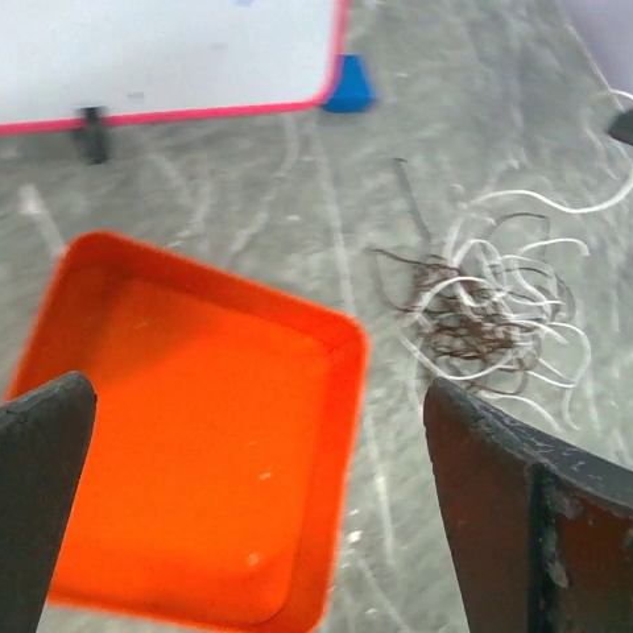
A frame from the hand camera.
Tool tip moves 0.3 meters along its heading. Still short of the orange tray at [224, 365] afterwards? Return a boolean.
false
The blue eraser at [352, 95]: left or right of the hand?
right
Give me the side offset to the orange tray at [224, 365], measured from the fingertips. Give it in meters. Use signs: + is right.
-0.030
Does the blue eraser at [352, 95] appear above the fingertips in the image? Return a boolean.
true
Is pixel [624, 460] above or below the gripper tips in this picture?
below
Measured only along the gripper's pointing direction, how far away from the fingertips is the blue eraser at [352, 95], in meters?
0.341
